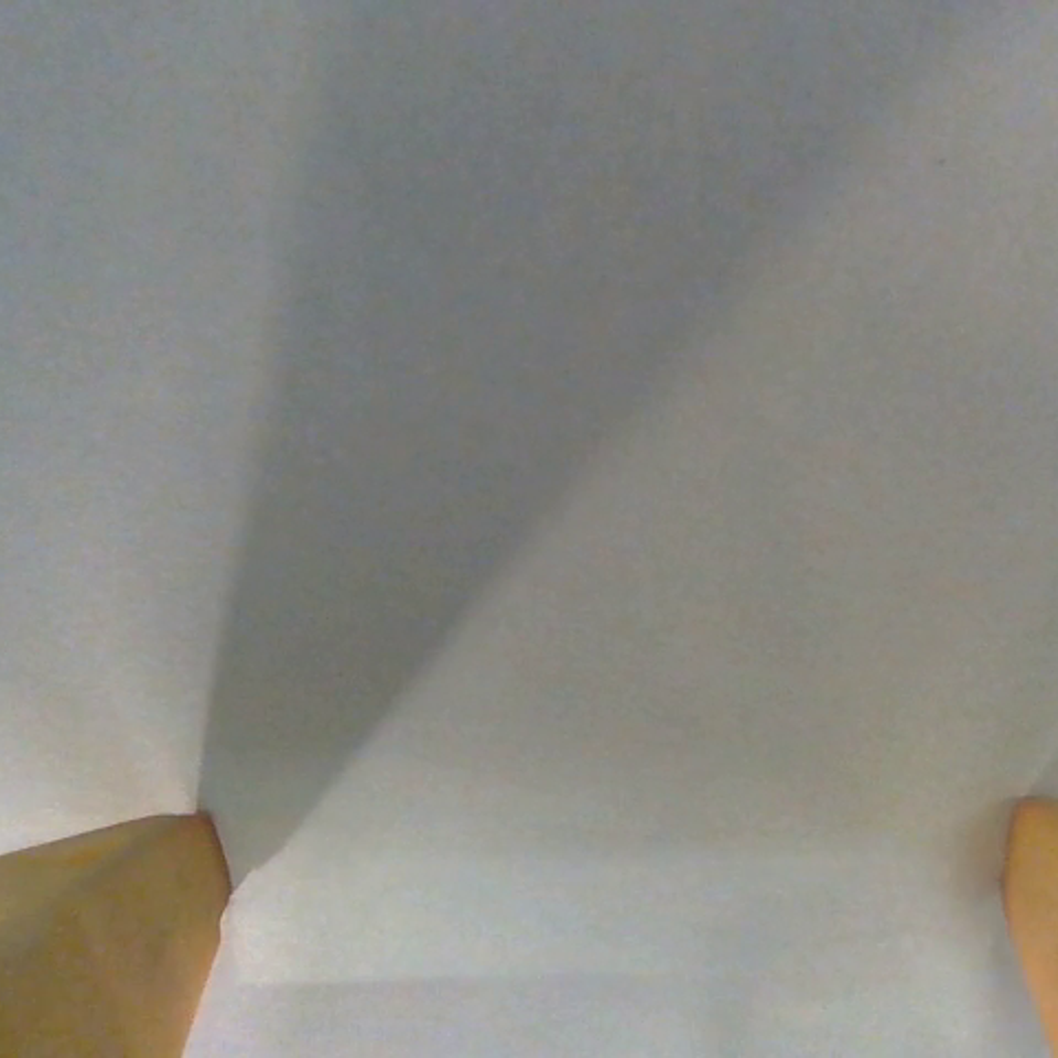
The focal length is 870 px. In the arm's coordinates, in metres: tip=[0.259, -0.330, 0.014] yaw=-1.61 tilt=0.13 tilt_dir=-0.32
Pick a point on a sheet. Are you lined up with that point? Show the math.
Sheet: at (649, 441)
Where the gripper would land: (604, 855)
Error right in the picture ~ 0.003 m
Error up in the picture ~ 0.045 m
Picture right, in the arm's axes = (cos(yaw), sin(yaw)) = (cos(-1.61), sin(-1.61)) = (-0.039, -0.999)
Picture up, in the arm's axes = (-sin(yaw), cos(yaw)) = (0.999, -0.039)
Move = error right * picture right + error up * picture up = 0.003 * (-0.039, -0.999) + 0.045 * (0.999, -0.039) = (0.045, -0.005) m
New position = tip + move = (0.259, -0.330) + (0.045, -0.005) = (0.304, -0.335) m
Length of the move = sqrt(0.045**2 + (-0.005)**2) = 0.045 m
Lined up (within 0.02 m)? 0.045 >= 0.02, so no
